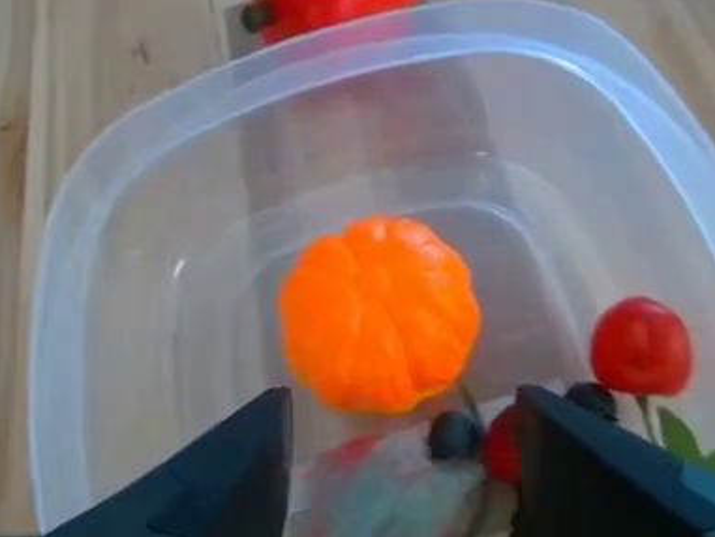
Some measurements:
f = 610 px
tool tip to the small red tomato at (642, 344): 0.08 meters.
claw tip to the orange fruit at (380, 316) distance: 0.04 meters.
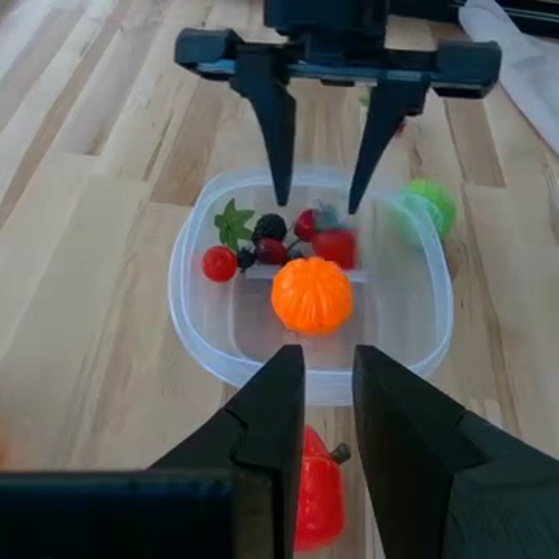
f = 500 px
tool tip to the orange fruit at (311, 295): 0.20 meters.
